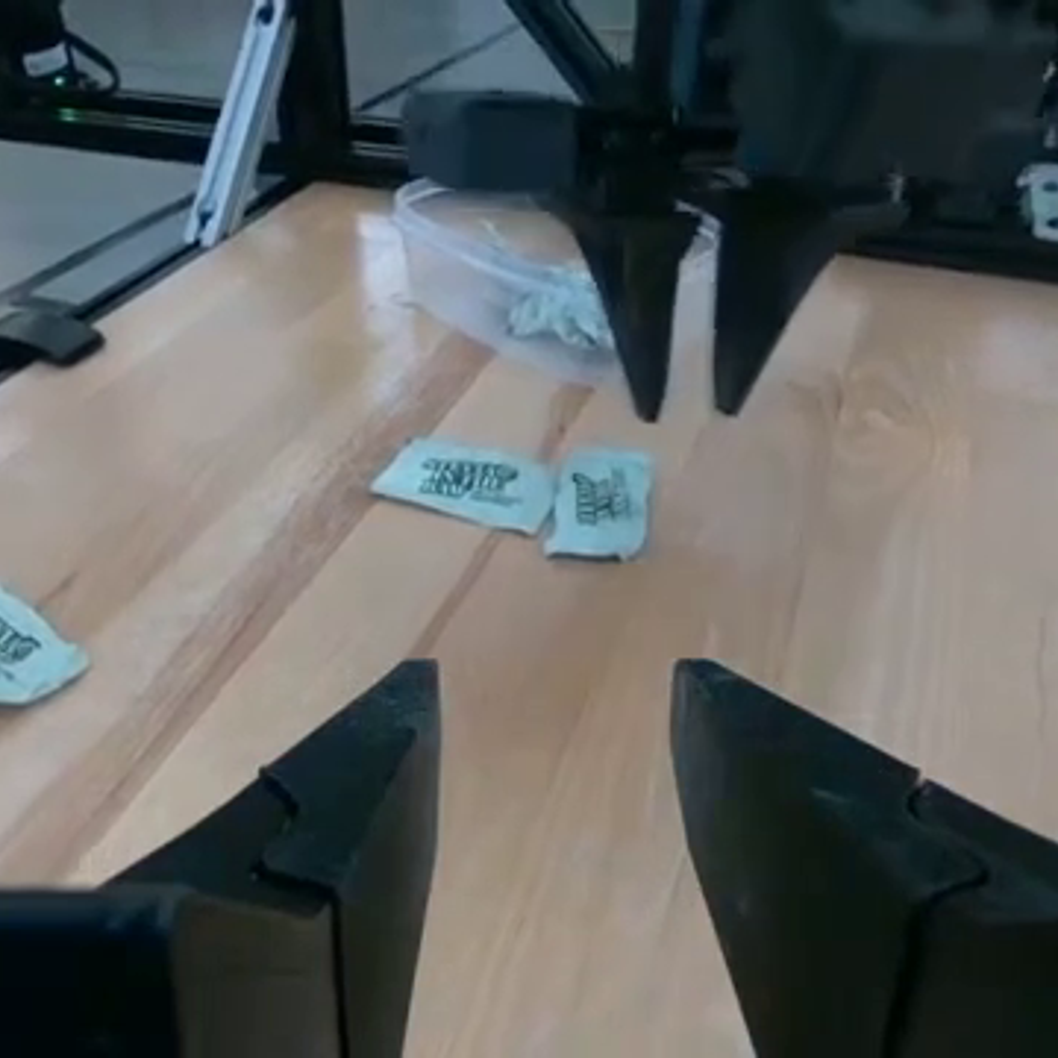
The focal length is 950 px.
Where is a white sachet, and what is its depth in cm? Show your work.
Location: (486, 486)
Opposite edges: (391, 464), (551, 504)
Apparent size = √((551 − 391)² + (504 − 464)²) = 165 px
Physical size ≈ 6.0 cm
Distance = focal length × physical size ÷ apparent size = 950 × 6.0 ÷ 165 = 34.5 cm
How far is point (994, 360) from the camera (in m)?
0.398
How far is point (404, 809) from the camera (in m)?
0.078
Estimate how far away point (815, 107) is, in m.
0.201
